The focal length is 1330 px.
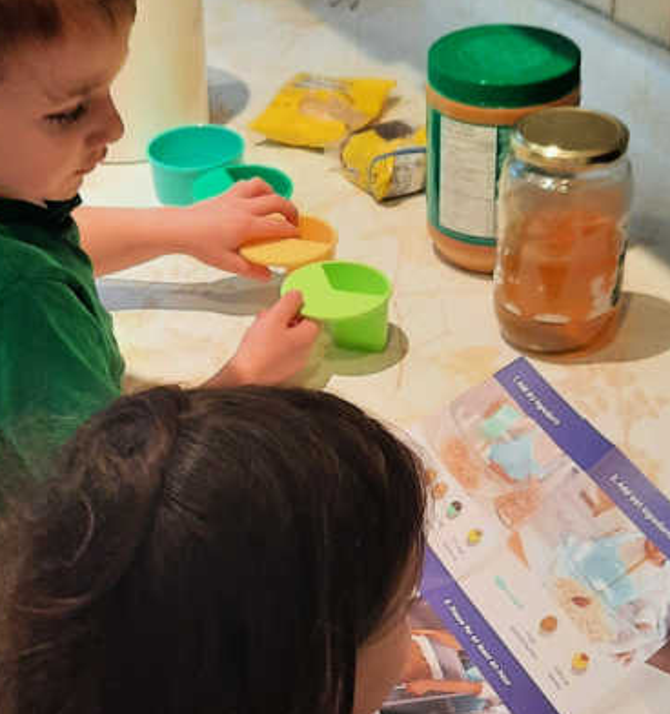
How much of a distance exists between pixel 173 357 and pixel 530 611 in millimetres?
402

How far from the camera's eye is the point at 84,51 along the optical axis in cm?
88

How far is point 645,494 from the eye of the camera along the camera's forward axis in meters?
0.92

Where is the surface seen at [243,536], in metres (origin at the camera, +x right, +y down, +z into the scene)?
(-0.04, 0.08, 0.62)

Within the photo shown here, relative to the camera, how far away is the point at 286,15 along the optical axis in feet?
5.61

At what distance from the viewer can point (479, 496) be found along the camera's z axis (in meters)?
0.94

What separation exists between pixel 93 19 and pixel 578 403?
0.46 m

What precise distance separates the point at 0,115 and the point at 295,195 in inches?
18.9

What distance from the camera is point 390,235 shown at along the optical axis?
4.14ft

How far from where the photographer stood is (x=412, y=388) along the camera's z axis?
3.48 feet

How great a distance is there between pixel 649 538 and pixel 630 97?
67 cm

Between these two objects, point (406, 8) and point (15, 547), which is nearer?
point (15, 547)

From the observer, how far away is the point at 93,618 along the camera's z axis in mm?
626

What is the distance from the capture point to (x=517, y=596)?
863 mm

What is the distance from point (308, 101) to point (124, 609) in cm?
93

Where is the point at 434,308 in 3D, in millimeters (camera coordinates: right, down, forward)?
(87, -42, 1157)

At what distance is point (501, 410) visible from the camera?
1006 millimetres

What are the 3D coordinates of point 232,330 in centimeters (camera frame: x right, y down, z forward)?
(-9, -2, 114)

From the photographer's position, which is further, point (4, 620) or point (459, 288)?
point (459, 288)

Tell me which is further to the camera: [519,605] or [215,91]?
[215,91]

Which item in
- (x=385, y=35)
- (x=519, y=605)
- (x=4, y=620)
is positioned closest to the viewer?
(x=4, y=620)

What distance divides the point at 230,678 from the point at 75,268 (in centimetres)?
43

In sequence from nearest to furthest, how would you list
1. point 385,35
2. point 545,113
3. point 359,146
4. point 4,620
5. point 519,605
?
point 4,620 < point 519,605 < point 545,113 < point 359,146 < point 385,35
